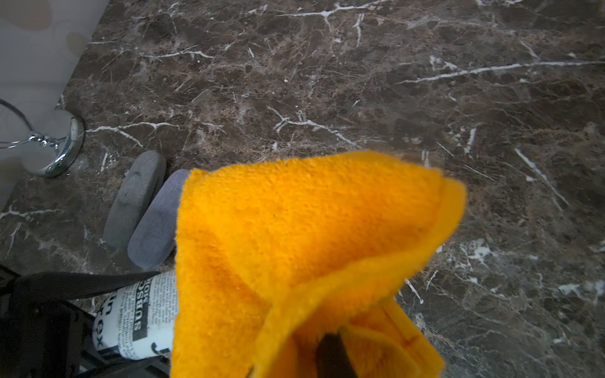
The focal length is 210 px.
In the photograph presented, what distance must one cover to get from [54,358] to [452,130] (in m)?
0.49

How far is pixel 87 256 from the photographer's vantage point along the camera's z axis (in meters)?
0.39

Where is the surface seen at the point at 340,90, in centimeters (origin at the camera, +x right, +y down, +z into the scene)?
(6.8, -15.6, 36.4)

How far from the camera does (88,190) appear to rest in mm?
428

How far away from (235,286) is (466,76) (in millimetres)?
418

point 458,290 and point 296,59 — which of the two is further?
point 296,59

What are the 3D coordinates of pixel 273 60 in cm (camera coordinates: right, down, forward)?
(-5.3, -22.9, 40.7)

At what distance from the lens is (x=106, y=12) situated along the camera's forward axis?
56.0 cm

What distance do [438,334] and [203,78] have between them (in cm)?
55.6

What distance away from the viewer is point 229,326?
9.0 centimetres

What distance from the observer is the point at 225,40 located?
1.463 ft

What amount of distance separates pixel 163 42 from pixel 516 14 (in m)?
0.68

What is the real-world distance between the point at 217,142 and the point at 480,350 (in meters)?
0.47

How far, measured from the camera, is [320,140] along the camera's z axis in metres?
0.35

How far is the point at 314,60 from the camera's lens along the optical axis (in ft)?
1.27

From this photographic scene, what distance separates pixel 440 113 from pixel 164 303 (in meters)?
0.41

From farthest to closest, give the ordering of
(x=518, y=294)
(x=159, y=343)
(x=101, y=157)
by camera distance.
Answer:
(x=101, y=157)
(x=518, y=294)
(x=159, y=343)

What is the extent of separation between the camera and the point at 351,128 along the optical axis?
0.34 metres

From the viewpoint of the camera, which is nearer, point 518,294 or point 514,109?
point 518,294

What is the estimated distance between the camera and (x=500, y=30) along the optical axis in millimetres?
331

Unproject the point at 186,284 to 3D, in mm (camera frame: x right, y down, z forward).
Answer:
(-53, 41, 97)

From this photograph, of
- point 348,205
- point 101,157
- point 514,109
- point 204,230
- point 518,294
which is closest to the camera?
point 348,205

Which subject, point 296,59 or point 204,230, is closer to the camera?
point 204,230
